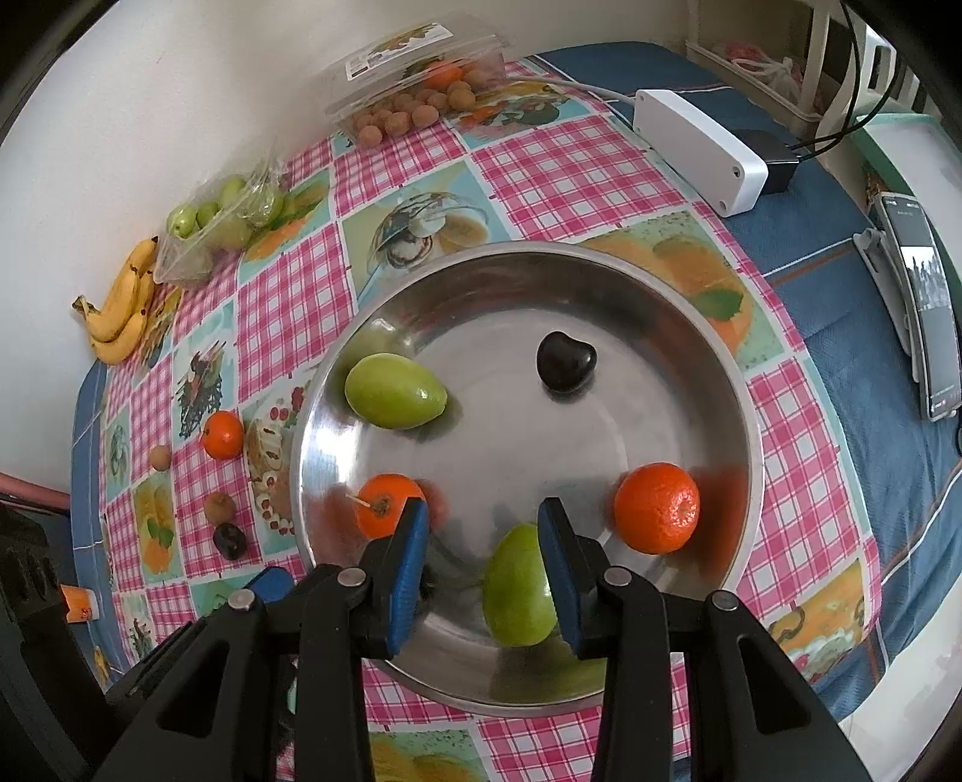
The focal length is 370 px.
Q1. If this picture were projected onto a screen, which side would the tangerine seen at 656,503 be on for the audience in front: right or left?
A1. right

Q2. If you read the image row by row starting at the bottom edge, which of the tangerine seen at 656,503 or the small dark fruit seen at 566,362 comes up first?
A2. the tangerine

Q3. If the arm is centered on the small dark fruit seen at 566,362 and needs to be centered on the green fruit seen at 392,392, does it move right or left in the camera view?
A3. left

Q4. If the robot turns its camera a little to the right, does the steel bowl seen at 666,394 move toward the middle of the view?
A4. yes

